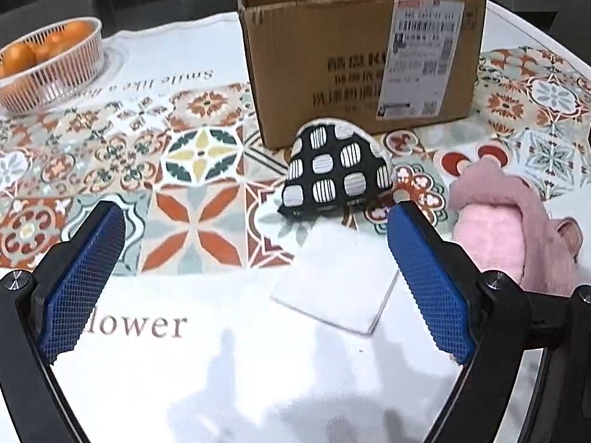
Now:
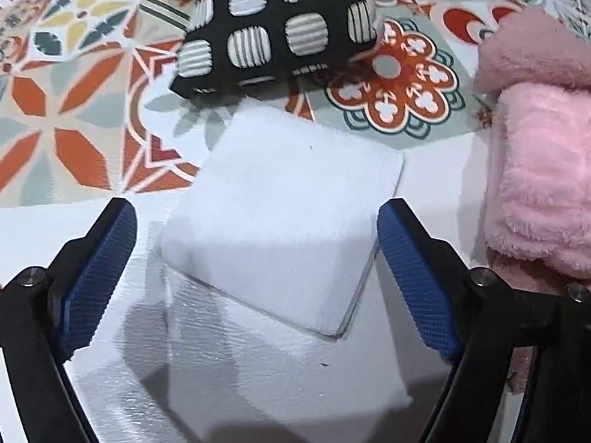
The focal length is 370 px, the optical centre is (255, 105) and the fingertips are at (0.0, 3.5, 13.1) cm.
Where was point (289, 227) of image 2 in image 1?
[343, 284]
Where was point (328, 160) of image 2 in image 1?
[364, 251]
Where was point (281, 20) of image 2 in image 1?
[342, 176]
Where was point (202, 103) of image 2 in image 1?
[294, 219]
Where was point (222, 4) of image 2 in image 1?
[308, 164]
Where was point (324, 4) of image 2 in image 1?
[364, 167]
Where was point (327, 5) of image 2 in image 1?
[366, 168]
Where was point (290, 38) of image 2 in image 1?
[346, 186]
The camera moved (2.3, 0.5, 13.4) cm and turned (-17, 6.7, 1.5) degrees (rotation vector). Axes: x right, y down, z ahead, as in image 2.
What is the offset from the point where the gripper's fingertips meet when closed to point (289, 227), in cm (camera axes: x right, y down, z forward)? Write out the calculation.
Same point in image 1: (343, 284)
Lens distortion: too large to triangulate
Depth: about 13.4 cm
Right of the camera: about 1.3 cm
Down from the camera: about 4.6 cm
From the fingertips = (right, down, depth) - fingertips = (1.3, 4.6, 13.4) - (0.0, 3.5, 13.1) = (1.3, 1.1, 0.3) cm
If I closed now, would that point be between the fingertips? maybe
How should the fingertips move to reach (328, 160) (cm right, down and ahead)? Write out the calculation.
Same point in image 1: (364, 251)
Lens distortion: too large to triangulate
Depth: about 15.1 cm
Right of the camera = (x - centre x) * depth / focal length = (328 - 255) * 15.1 / 370 = 3.0 cm
Down from the camera = (y - centre y) * depth / focal length = (160 - 105) * 15.1 / 370 = 2.2 cm
From the fingertips = (right, down, depth) - fingertips = (3.0, 2.2, 15.1) - (0.0, 3.5, 13.1) = (3.0, -1.3, 2.0) cm
If I closed now, would that point be between the fingertips? no
